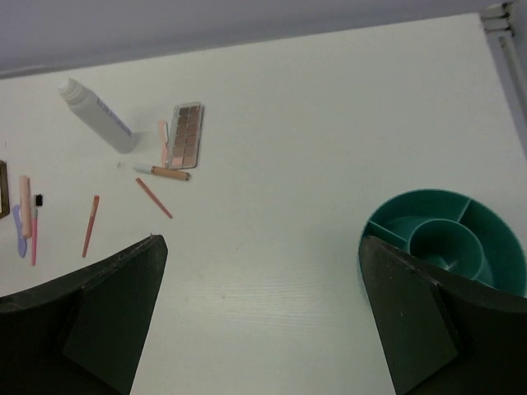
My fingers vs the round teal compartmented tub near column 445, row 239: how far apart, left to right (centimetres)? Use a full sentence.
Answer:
Measured sideways from the fingers, the position of the round teal compartmented tub near column 445, row 239 is 18.6 centimetres right.
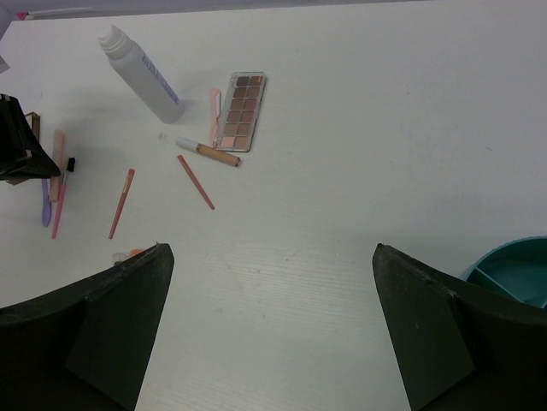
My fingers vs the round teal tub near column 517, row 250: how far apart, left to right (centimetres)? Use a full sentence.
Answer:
Measured sideways from the fingers, the position of the round teal tub near column 517, row 250 is 20.2 centimetres right.
